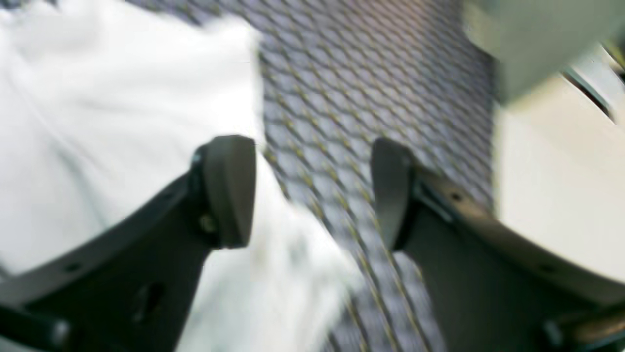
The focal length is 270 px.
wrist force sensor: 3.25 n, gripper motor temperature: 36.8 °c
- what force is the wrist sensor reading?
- the wrist force sensor reads 3.25 n.
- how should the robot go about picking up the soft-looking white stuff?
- pinch a raised fold or edge gently and lift slowly so it doesn't slip or snag.
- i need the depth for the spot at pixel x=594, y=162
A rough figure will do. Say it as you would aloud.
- forty-six centimetres
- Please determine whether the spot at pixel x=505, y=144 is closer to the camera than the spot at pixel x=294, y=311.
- no
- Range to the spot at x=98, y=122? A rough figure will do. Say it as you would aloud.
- twenty centimetres
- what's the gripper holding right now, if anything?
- it doesn't look like it's holding anything, though there's some white, crumpled material just beyond its fingers.
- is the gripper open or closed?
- it's open, with a clear gap between the two black fingers.
